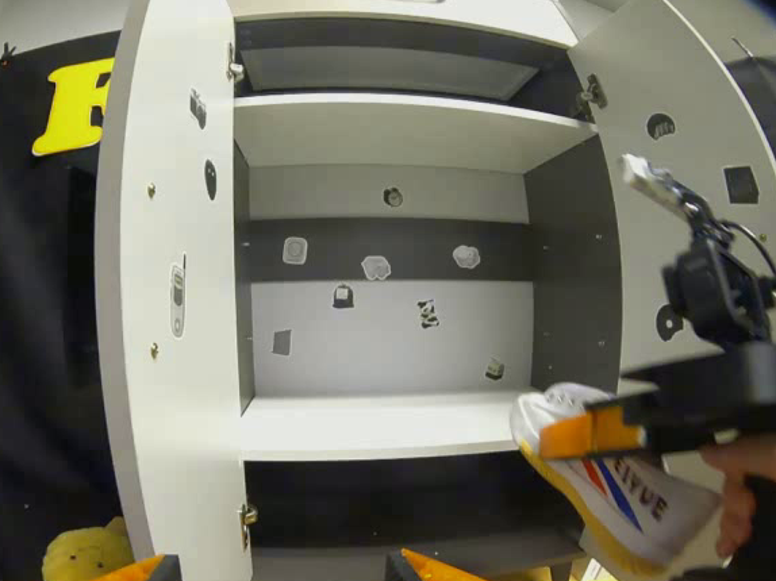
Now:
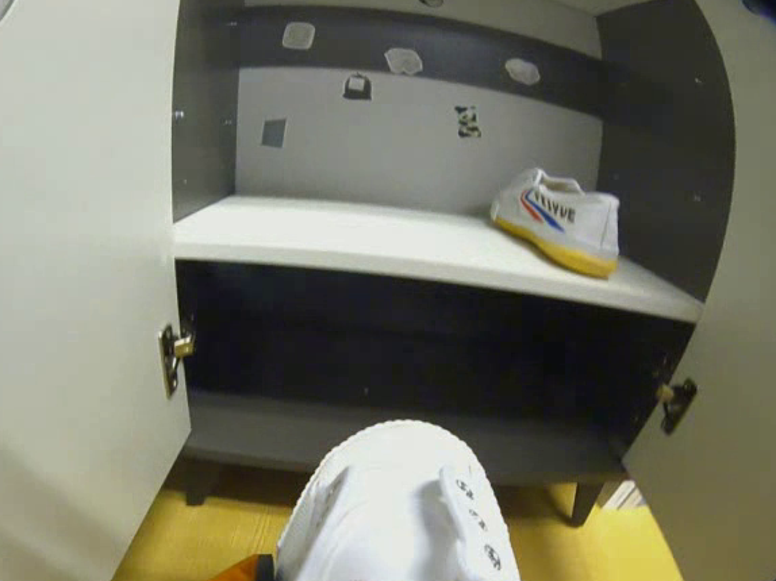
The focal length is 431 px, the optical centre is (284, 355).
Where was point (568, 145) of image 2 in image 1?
[507, 315]
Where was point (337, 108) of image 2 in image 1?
[329, 317]
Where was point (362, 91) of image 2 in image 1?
[347, 299]
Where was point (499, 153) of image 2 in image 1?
[454, 336]
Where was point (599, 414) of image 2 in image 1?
[553, 519]
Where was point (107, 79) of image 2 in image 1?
[212, 346]
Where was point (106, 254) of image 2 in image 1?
[216, 460]
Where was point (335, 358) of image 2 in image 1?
[348, 511]
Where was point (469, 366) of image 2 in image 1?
[452, 503]
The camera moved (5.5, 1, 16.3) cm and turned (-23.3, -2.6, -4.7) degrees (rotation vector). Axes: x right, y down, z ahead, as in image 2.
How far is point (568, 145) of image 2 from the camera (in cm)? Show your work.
Same point in image 1: (507, 315)
Lens distortion: too large to triangulate
Depth by eye ≈ 41.2 cm
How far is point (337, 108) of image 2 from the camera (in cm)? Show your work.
Same point in image 1: (329, 317)
Lens distortion: too large to triangulate
Depth by eye ≈ 44.7 cm
